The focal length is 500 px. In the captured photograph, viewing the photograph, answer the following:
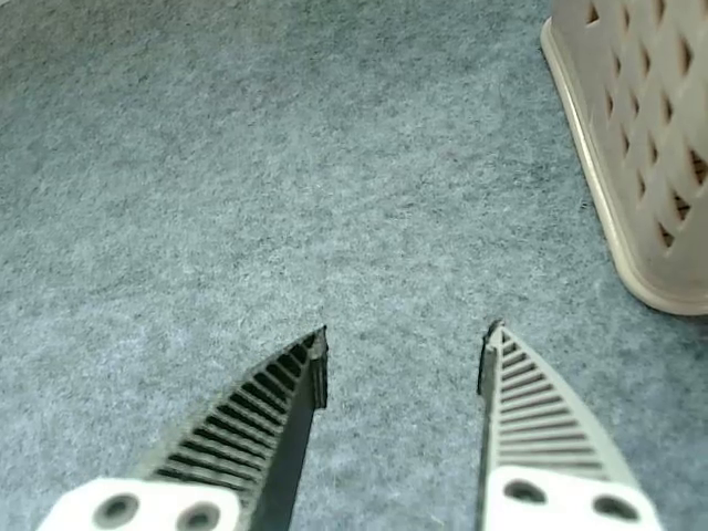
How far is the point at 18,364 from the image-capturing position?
22.4 cm

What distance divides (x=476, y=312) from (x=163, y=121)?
19.7cm

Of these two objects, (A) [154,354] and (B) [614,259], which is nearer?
(B) [614,259]

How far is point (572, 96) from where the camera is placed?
0.624 ft

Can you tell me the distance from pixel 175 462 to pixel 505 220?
0.143m

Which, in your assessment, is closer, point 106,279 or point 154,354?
point 154,354

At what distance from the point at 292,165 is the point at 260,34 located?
0.098m

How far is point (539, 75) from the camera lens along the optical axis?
0.689ft

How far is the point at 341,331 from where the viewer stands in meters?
0.185

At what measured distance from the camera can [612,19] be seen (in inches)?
5.38

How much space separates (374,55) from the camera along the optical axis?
0.244 meters

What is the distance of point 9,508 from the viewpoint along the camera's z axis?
0.193 m

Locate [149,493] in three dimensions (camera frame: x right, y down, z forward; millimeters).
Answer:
(-29, 32, 71)

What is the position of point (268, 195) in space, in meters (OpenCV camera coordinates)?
(-0.038, -0.031, 0.225)

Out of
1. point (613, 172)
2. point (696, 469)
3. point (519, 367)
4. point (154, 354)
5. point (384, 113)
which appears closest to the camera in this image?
point (519, 367)

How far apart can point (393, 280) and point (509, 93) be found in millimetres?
95

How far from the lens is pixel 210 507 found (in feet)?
0.228

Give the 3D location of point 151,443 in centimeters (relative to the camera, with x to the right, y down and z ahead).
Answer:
(-7.6, 6.7, 18.8)

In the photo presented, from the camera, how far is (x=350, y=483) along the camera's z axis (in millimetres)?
161

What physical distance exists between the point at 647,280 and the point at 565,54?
3.75 inches

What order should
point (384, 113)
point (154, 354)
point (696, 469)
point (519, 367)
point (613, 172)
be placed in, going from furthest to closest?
point (384, 113) → point (154, 354) → point (613, 172) → point (696, 469) → point (519, 367)
